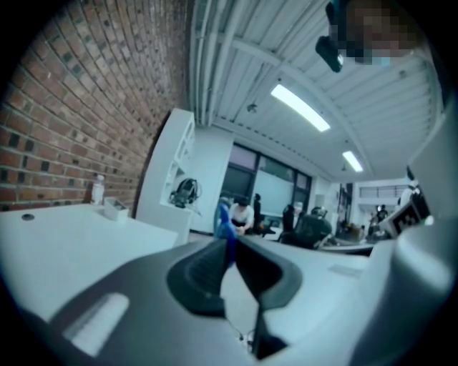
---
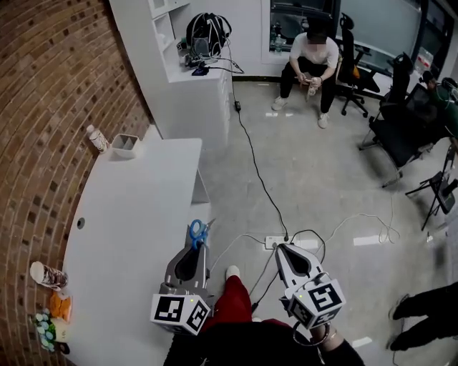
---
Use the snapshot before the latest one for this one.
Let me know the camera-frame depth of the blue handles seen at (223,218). 0.4 feet.
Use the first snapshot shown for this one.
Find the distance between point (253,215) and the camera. 6.7 feet.
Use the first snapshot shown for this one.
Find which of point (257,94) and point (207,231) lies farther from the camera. Point (207,231).
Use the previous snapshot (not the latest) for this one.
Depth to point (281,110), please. 6.1 feet.
